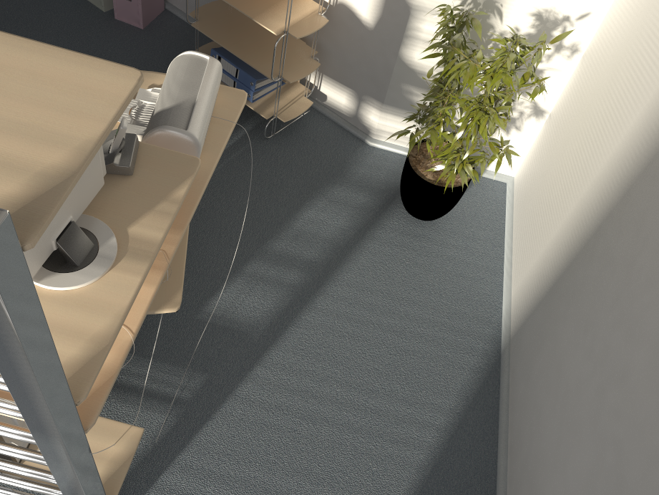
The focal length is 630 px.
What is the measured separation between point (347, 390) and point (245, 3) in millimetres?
1818

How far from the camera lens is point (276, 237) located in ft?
9.70

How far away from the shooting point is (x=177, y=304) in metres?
2.33

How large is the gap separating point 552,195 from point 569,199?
0.23 m

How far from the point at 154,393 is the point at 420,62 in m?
1.91

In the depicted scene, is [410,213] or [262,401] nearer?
[262,401]

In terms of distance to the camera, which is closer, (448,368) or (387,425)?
(387,425)

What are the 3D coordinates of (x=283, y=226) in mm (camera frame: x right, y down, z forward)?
(-216, -98, 3003)

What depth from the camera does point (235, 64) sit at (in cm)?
324

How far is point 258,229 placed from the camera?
9.73ft

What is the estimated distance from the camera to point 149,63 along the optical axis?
3.56 m

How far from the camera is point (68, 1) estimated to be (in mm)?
3774

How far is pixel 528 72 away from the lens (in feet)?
7.99

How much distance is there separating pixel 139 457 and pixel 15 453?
2.21 ft

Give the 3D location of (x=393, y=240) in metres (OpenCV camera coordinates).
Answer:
(0.31, -0.03, 3.07)

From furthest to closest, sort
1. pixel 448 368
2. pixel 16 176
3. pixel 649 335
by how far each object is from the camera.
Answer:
pixel 448 368, pixel 649 335, pixel 16 176

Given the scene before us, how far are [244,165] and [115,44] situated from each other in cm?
115

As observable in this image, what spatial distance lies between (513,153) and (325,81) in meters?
1.21

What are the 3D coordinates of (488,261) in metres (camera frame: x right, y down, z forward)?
(0.78, 0.07, 3.09)

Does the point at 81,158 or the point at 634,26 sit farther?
the point at 634,26

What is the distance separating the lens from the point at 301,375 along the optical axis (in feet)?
8.36

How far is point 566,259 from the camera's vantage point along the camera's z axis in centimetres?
239

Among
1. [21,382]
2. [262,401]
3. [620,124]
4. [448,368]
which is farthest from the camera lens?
[448,368]
